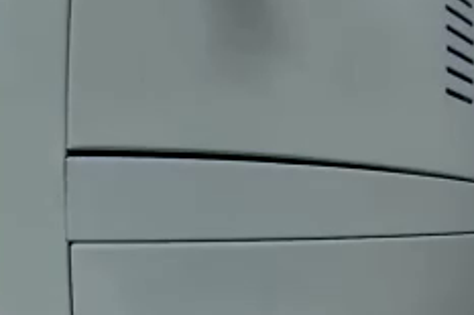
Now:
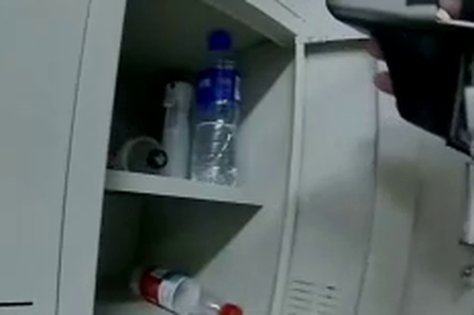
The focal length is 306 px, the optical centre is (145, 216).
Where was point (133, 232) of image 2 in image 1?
hidden
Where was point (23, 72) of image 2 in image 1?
out of view
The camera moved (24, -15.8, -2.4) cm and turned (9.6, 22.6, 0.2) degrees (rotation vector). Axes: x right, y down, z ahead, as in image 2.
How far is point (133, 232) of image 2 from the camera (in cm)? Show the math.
In image 1: hidden, so can't triangulate
Estimated depth ≈ 71.4 cm
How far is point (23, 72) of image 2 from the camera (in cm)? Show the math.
In image 1: out of view, so can't triangulate
Estimated depth ≈ 19.9 cm
